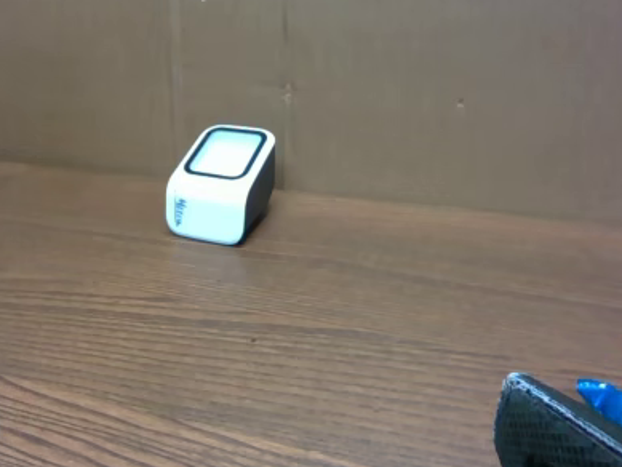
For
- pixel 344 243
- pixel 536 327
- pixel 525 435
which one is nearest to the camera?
pixel 525 435

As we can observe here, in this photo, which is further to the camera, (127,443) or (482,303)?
(482,303)

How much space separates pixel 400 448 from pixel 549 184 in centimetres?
39.0

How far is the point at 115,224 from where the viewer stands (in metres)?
0.56

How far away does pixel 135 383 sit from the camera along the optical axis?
350 millimetres

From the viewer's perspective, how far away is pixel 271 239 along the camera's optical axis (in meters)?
0.54

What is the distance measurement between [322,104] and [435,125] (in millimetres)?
129

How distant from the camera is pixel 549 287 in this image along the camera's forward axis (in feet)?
1.59

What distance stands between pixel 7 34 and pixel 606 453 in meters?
0.79

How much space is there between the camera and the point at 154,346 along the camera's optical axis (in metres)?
0.38

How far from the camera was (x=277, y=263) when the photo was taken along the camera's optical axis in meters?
0.50

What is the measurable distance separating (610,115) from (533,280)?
0.20 m

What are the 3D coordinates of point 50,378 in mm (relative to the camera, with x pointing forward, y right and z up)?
(349, -184, -103)

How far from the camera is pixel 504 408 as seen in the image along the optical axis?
100 millimetres

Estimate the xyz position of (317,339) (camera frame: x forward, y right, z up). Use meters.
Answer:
(0.403, 0.003, -0.081)

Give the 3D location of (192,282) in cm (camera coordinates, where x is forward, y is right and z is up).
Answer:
(46.4, -10.8, -4.4)

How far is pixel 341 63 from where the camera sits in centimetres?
58.4

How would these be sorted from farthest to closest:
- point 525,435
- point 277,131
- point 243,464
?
point 277,131
point 243,464
point 525,435

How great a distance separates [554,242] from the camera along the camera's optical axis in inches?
22.01

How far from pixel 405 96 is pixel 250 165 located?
194 millimetres

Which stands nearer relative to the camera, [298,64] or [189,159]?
[189,159]

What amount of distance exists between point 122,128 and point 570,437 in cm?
68.5

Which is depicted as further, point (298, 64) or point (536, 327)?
point (298, 64)
